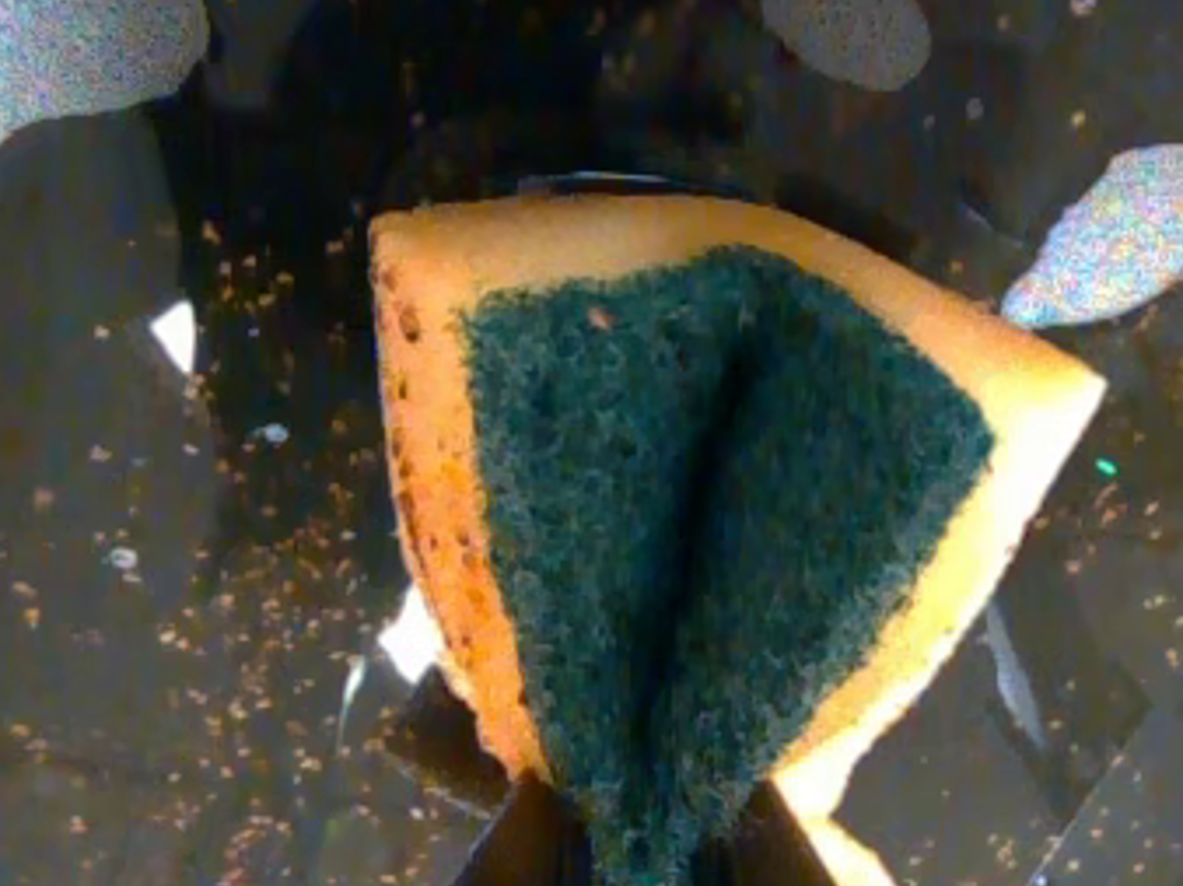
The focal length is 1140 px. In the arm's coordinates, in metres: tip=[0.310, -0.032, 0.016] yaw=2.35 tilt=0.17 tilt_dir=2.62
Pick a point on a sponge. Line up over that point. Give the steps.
Sponge: pixel (736, 439)
Spot straight below the gripper: (626, 790)
Offset right in the image ~ 0.008 m
Offset up in the image ~ 0.033 m
Image right, in the arm's axes = (cos(yaw), sin(yaw)) = (cos(2.35), sin(2.35)) = (-0.703, 0.711)
Image up, in the arm's axes = (-sin(yaw), cos(yaw)) = (-0.711, -0.703)
Move = offset right * image right + offset up * image up = 0.008 * (-0.703, 0.711) + 0.033 * (-0.711, -0.703) = (-0.029, -0.018) m
New position = tip + move = (0.310, -0.032) + (-0.029, -0.018) = (0.281, -0.050) m
Length of the move = sqrt((-0.029)**2 + (-0.018)**2) = 0.034 m
Lined up to begin with (within 0.02 m)? 0.034 >= 0.02, so no
